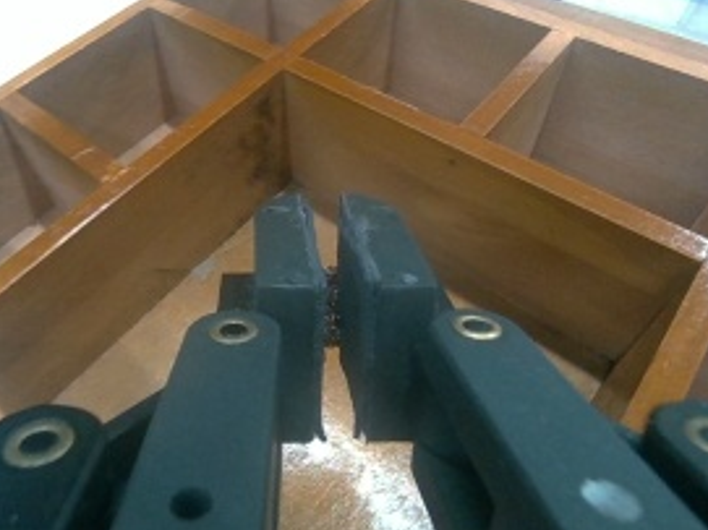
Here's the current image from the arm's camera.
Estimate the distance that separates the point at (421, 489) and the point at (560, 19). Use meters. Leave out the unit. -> 0.161
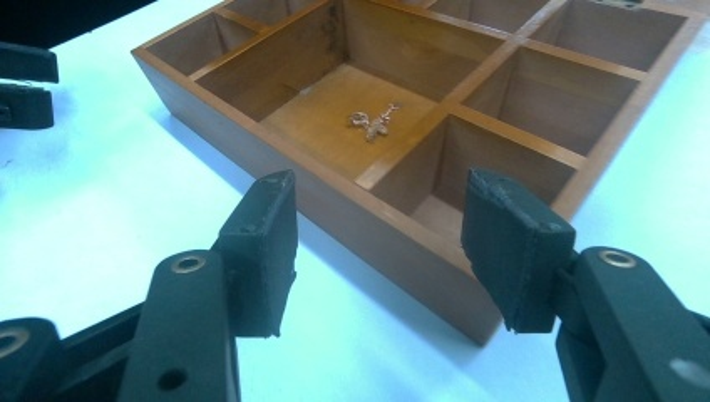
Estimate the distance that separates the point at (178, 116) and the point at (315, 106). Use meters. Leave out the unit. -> 0.097
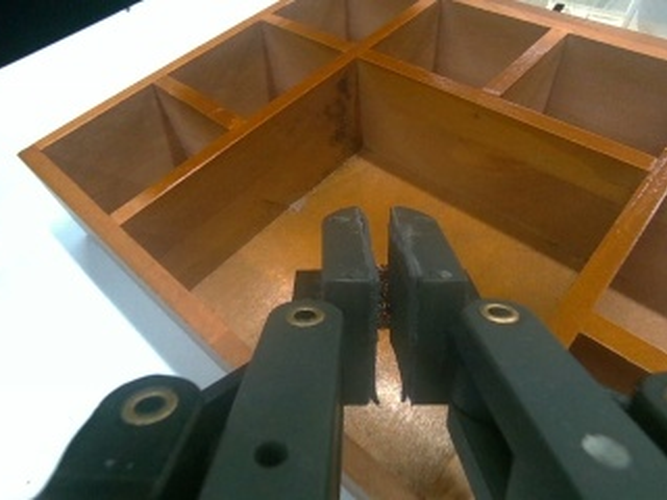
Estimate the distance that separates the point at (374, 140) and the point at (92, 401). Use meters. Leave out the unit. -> 0.162
